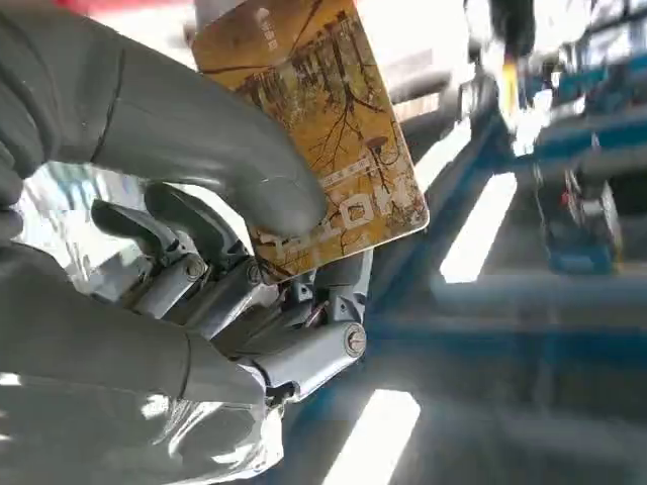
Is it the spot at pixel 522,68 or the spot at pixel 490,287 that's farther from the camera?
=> the spot at pixel 490,287
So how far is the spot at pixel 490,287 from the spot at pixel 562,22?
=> ~1.34 m
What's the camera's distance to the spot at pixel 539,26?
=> ~1.61 m
